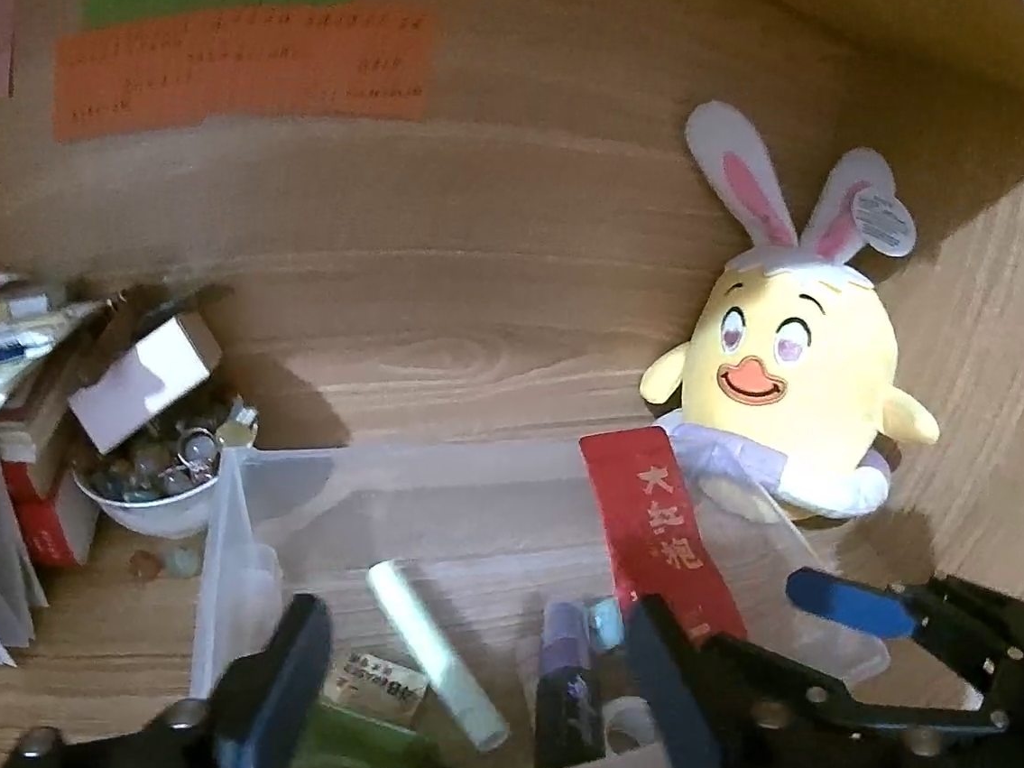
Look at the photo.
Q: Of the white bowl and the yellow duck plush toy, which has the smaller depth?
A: The white bowl
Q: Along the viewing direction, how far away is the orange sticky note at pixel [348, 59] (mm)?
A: Approximately 226 millimetres
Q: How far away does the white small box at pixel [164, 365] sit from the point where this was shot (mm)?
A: Approximately 227 millimetres
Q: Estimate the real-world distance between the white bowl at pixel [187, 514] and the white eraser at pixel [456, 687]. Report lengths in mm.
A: Approximately 153 millimetres
